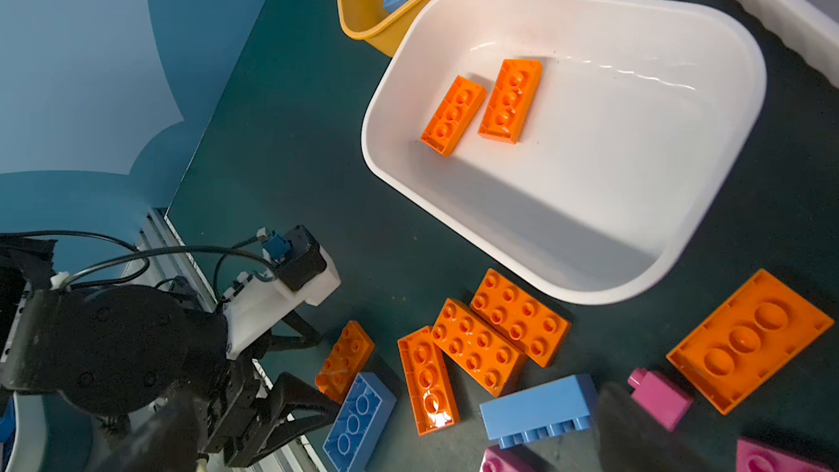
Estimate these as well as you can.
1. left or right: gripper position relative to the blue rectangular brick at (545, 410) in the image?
Left.
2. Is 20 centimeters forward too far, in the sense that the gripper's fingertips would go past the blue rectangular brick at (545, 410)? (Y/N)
Y.
